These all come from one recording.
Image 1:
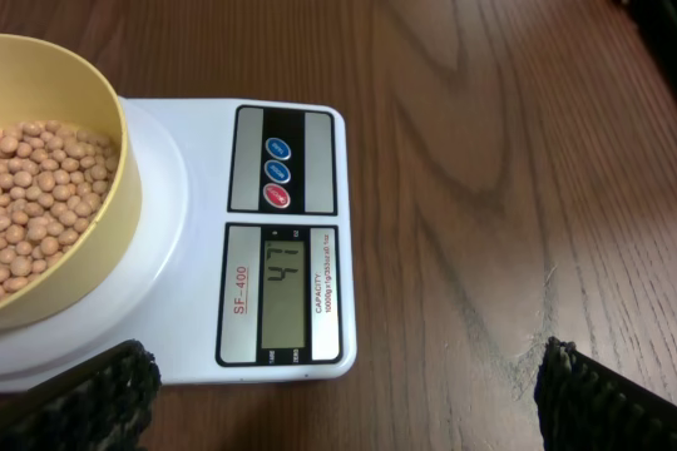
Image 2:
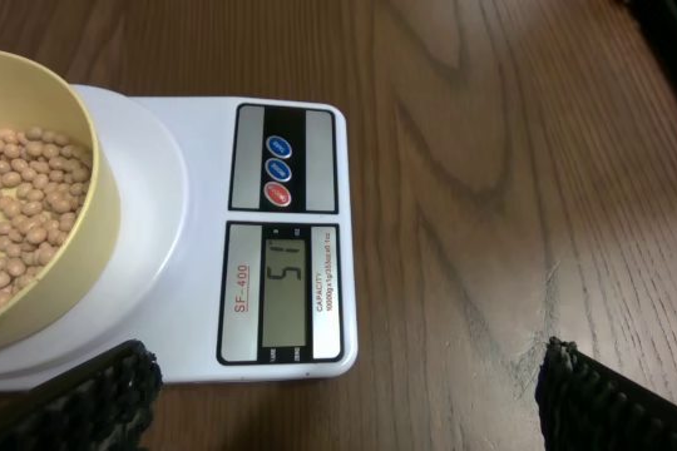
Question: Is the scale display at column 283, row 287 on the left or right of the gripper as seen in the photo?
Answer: left

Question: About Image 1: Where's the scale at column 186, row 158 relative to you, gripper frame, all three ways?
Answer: left 86 mm, up 10 mm and forward 136 mm

